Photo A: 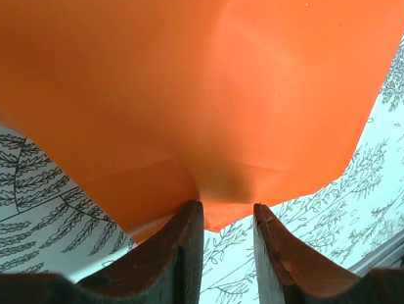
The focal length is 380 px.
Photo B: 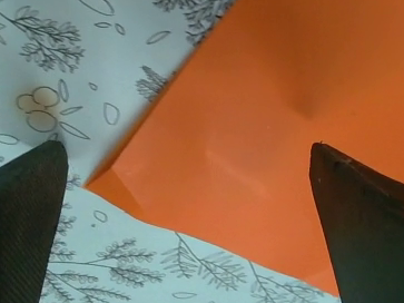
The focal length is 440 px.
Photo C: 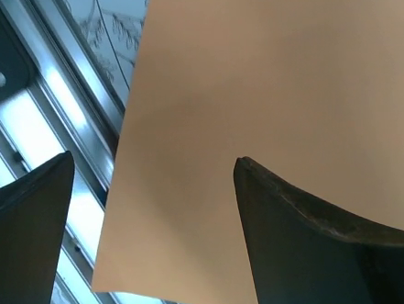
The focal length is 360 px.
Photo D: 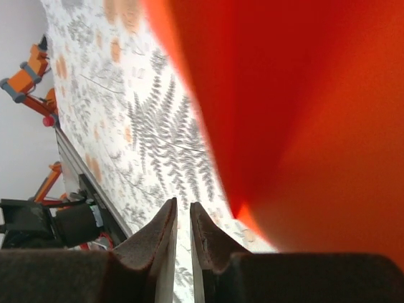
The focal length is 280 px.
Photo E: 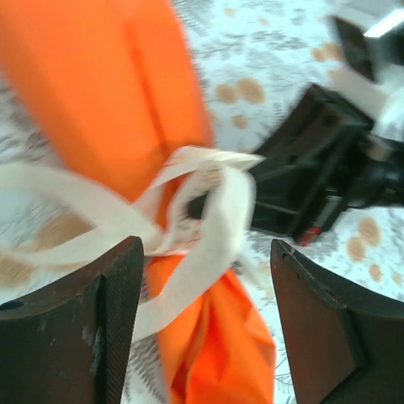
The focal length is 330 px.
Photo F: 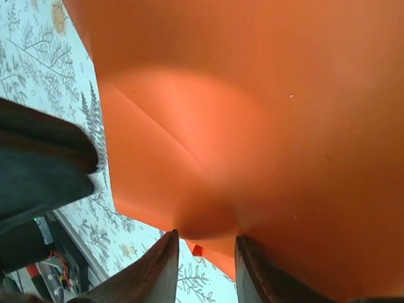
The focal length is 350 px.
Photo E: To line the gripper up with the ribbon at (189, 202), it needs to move 0.5 in left.
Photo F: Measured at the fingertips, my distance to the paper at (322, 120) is 2.9 in.
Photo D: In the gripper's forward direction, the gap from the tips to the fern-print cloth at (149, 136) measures 4.1 in.
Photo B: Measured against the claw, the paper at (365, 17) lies right.
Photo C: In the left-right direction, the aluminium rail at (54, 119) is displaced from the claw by 1.9 in left.
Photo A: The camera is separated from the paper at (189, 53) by 4.3 in.
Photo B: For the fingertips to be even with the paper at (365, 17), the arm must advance 1.1 in.
